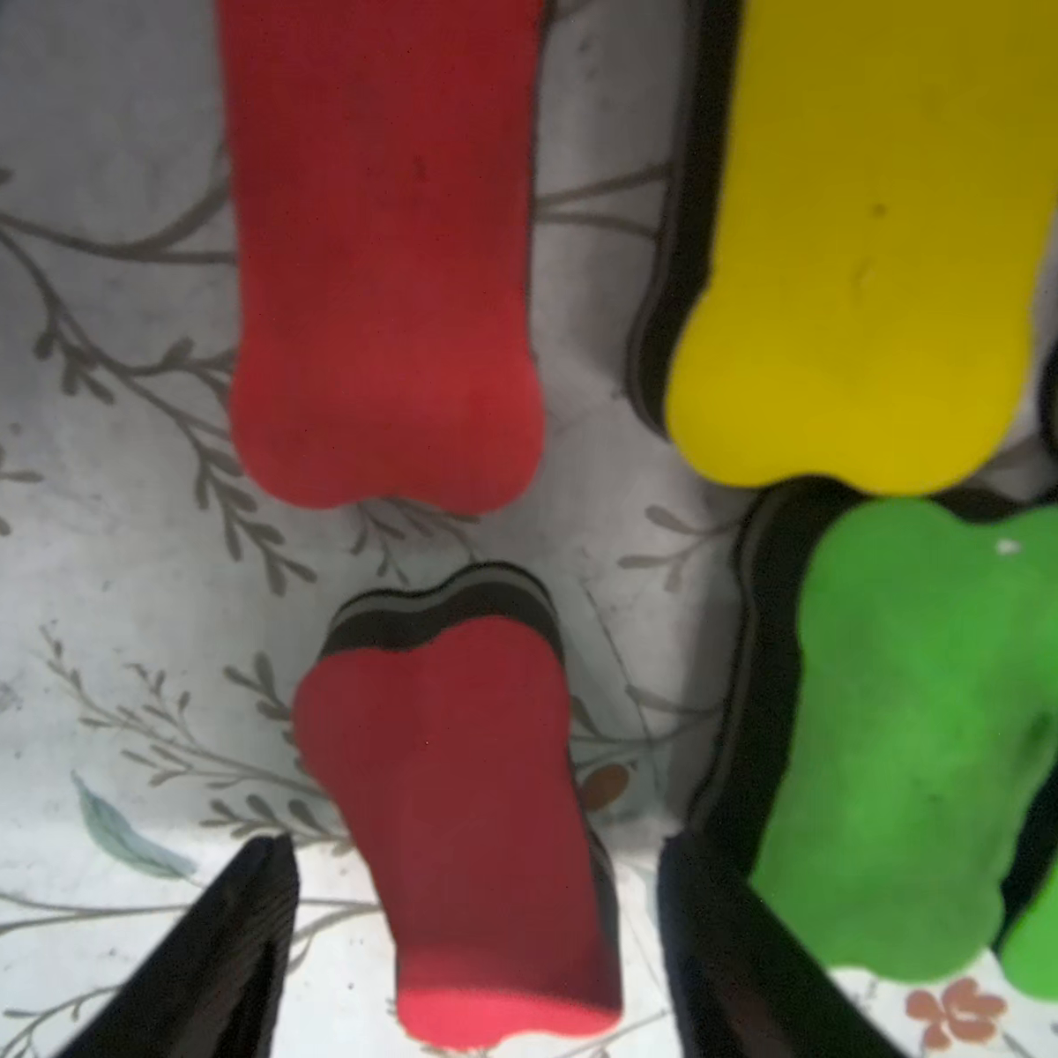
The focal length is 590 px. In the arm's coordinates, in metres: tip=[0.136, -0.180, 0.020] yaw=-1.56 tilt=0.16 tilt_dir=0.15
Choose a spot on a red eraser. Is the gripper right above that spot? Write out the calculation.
Red eraser: pixel (377, 97)
Where the gripper would land: (468, 863)
Offset right in the picture ≈ -0.008 m
Offset up in the picture ≈ 0.096 m
Picture right, in the arm's axes = (cos(yaw), sin(yaw)) = (cos(-1.56), sin(-1.56)) = (0.011, -1.000)
Picture up, in the arm's axes = (-sin(yaw), cos(yaw)) = (1.000, 0.011)
Move = offset right · picture right + offset up · picture up = -0.008 · (0.011, -1.000) + 0.096 · (1.000, 0.011) = (0.096, 0.009) m
Target = tip + move = (0.136, -0.180) + (0.096, 0.009) = (0.232, -0.171) m
Length of the move = √(0.096² + 0.009²) = 0.096 m
Lined up (within 0.02 m)? 0.096 ≥ 0.02, so no
